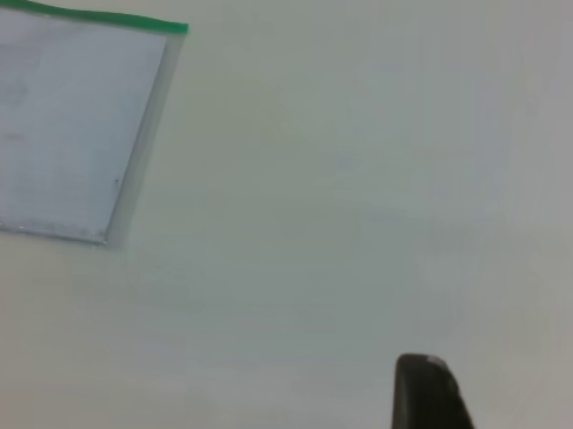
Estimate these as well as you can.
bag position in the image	(13,121)
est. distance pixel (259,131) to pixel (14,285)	22 cm
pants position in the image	Not in the image
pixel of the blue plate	Can't see any blue plate
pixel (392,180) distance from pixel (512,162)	10 cm
